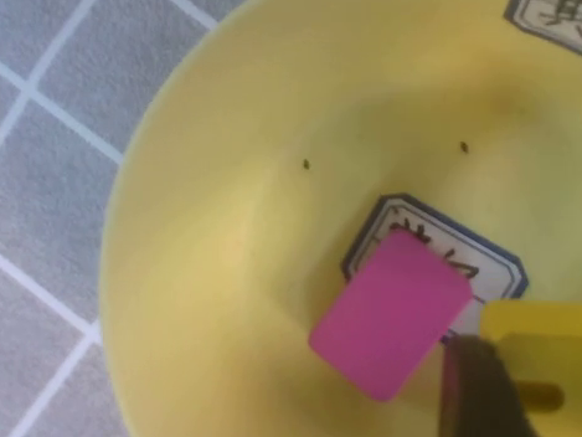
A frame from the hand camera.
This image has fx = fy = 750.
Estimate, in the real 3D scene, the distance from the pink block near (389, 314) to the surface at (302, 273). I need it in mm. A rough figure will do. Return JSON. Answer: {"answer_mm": 24}
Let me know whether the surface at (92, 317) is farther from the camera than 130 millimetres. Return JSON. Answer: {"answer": true}
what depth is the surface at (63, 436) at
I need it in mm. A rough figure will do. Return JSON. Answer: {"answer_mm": 185}
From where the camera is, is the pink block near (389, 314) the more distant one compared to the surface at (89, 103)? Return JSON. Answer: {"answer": false}
